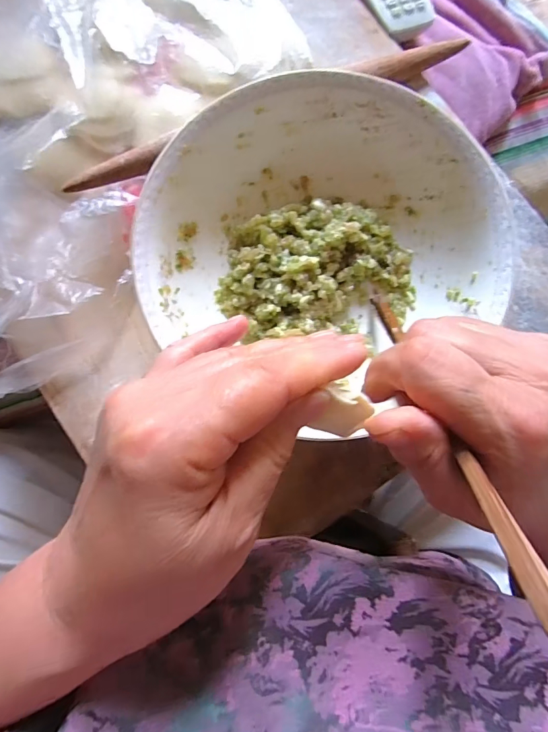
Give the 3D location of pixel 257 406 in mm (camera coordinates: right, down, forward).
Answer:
(-5, 12, 125)

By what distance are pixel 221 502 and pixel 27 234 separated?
26.9 centimetres

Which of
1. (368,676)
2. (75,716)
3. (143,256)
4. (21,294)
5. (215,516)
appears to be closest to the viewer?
(215,516)

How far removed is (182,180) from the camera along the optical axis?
0.259 meters

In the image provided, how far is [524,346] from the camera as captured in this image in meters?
0.158

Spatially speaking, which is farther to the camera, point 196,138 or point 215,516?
point 196,138

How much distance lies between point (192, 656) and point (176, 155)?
0.265m

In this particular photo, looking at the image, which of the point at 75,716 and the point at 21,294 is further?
the point at 21,294

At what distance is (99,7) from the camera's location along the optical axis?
300 millimetres

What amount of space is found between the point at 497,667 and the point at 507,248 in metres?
0.213

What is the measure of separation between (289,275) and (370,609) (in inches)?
7.63

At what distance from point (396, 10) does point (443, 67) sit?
6.3 cm

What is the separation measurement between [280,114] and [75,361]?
0.223 metres

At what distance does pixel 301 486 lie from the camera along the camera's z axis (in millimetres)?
294

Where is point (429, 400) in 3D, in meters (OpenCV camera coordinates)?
(0.054, 0.012, 0.144)

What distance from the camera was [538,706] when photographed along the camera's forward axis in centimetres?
16.8

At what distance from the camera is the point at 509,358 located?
0.150m

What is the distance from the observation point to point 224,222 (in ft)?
0.964

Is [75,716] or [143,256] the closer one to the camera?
[75,716]

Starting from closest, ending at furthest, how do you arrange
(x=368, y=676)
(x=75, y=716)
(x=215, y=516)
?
(x=215, y=516), (x=75, y=716), (x=368, y=676)

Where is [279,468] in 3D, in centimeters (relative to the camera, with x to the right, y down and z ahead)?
(0.2, 3.5, 13.9)

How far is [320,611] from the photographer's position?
173 millimetres

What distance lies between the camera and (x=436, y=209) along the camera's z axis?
0.918 feet
